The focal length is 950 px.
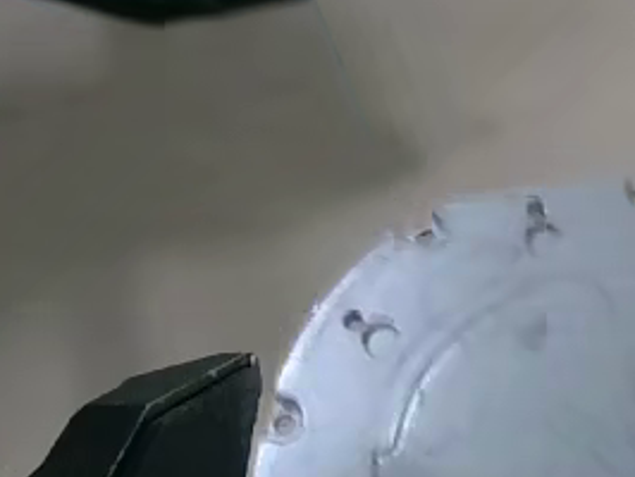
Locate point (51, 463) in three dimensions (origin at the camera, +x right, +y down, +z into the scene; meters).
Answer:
(-0.021, 0.018, 0.077)

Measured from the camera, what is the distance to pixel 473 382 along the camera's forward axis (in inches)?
4.01

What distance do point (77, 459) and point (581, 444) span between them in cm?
5.0

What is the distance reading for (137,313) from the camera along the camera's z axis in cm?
20.5

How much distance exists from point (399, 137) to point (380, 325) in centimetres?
11.6

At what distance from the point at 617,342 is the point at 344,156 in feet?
0.409

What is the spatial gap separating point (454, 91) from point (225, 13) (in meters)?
0.068

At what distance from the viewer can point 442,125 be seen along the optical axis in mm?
217

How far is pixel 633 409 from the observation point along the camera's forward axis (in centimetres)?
9.6

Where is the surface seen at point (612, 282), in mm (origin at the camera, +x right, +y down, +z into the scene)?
(33, 5, 103)

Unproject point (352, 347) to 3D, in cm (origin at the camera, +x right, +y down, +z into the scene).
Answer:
(0.4, 1.2, 10.7)

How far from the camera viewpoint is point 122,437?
0.077m

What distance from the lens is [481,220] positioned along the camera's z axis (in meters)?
0.109

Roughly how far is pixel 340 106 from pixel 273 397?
0.076 metres

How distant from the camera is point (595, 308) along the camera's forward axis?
0.102 meters

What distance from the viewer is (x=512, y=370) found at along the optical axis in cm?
10.1

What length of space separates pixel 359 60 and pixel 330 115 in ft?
0.059

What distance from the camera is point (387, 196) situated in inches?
8.24
